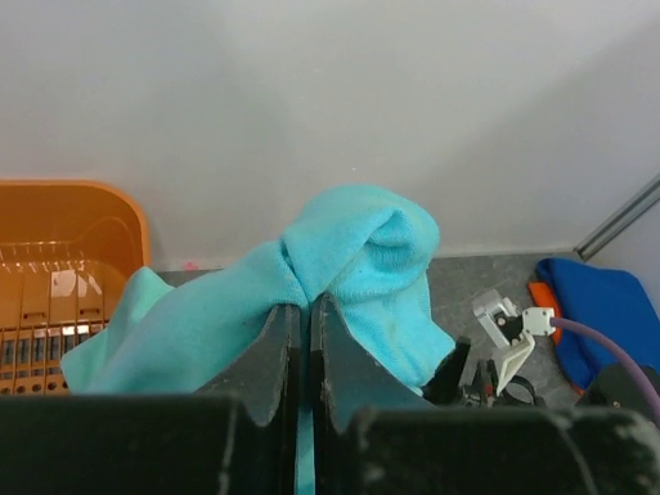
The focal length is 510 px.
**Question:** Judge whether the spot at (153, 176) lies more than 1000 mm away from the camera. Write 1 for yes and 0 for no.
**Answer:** 0

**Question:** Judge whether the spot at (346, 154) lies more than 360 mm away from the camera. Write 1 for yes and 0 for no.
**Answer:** 1

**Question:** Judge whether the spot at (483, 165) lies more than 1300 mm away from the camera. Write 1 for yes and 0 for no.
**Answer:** 0

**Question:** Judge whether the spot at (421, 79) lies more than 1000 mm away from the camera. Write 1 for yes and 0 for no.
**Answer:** 0

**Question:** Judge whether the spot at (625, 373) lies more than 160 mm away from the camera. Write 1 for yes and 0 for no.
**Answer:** 1

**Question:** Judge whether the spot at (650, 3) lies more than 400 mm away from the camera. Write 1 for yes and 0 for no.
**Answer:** 1

